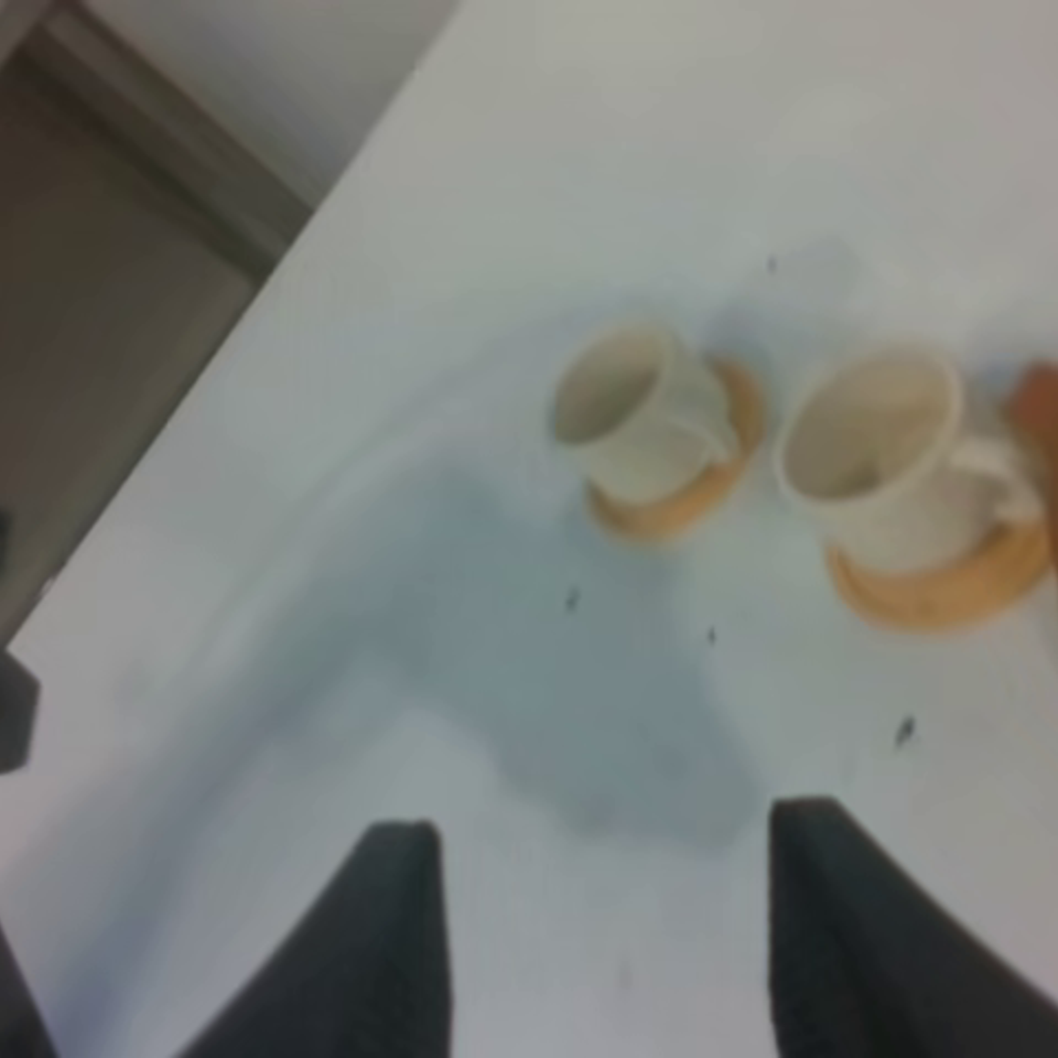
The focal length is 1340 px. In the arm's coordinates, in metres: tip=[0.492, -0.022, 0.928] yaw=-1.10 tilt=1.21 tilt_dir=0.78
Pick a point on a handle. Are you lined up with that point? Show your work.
Handle: pixel (988, 457)
Where the gripper would land if lowered vertically: below the image
Gap right in the image ≈ 0.008 m
Gap up in the image ≈ 0.173 m
Image right, in the arm's axes = (cos(yaw), sin(yaw)) = (cos(-1.10), sin(-1.10)) = (0.454, -0.891)
Image up, in the arm's axes = (-sin(yaw), cos(yaw)) = (0.891, 0.454)
Move = gap right × image right + gap up × image up = 0.008 × (0.454, -0.891) + 0.173 × (0.891, 0.454) = (0.158, 0.071) m
New position = tip + move = (0.492, -0.022) + (0.158, 0.071) = (0.650, 0.049) m
Length of the move = √(0.158² + 0.071²) = 0.173 m
Lined up (within 0.02 m)? 0.173 ≥ 0.02, so no
